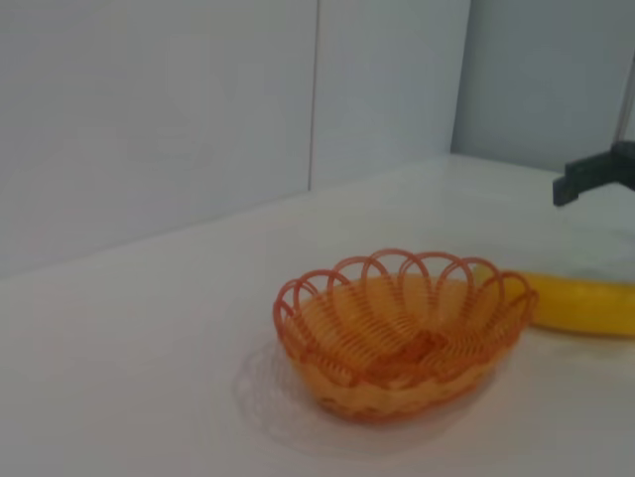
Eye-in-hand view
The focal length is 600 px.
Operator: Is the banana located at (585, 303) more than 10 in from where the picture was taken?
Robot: Yep.
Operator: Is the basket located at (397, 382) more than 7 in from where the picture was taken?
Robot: Yep.
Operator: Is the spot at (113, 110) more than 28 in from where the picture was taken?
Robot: Nope.
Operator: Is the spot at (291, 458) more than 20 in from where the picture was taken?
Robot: Nope.
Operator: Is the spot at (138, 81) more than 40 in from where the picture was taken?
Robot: Nope.
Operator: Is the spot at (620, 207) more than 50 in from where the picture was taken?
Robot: Nope.
